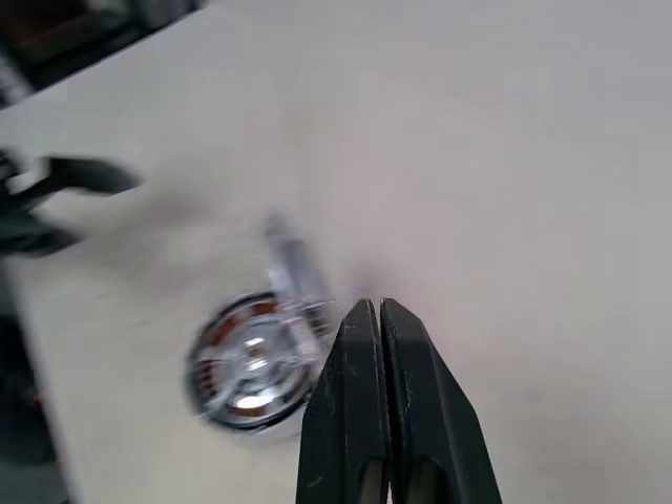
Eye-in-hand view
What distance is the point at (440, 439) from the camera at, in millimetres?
Around 63 millimetres.

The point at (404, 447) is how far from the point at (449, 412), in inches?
0.4 inches or so.

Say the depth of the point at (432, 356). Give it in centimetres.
7.6 centimetres.

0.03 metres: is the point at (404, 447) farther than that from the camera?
yes

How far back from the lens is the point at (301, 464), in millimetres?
The depth is 62 millimetres.

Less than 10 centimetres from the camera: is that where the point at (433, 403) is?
yes

